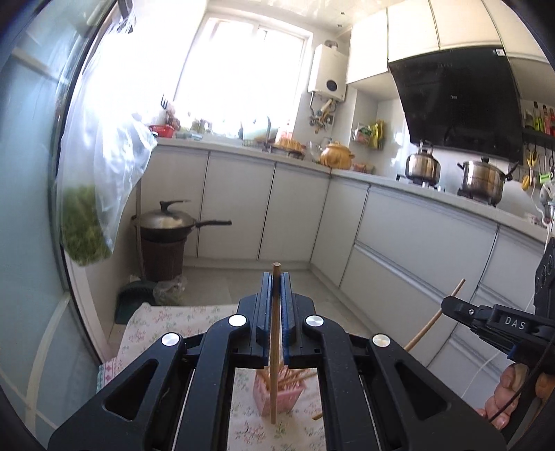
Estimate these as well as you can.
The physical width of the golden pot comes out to 20.0 cm.
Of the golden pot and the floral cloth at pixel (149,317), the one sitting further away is the golden pot.
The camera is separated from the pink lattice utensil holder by 29.4 cm.
